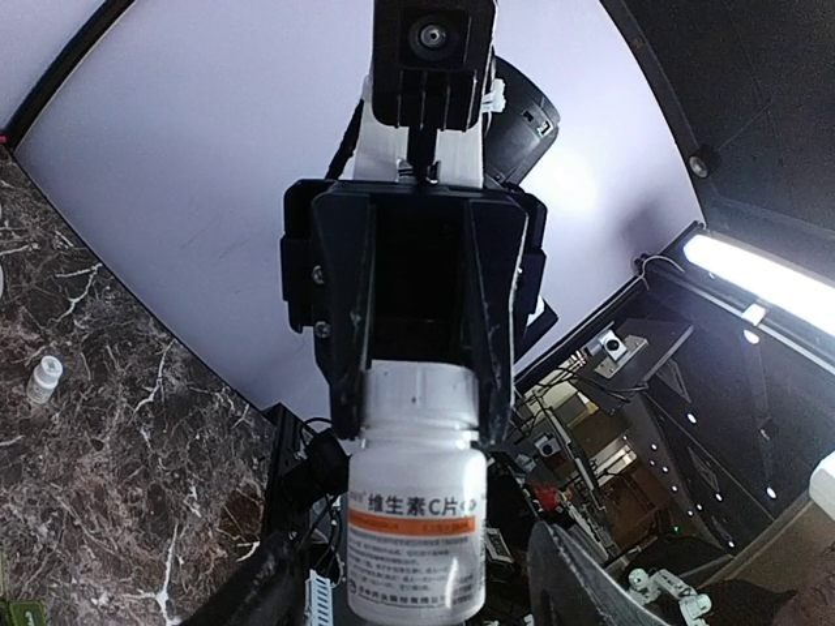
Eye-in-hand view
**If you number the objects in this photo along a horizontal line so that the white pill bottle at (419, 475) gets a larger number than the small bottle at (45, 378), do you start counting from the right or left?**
left

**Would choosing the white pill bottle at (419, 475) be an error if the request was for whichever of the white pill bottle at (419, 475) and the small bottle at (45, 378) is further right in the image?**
no

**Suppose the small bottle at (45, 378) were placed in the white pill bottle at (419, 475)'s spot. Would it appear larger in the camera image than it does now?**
yes

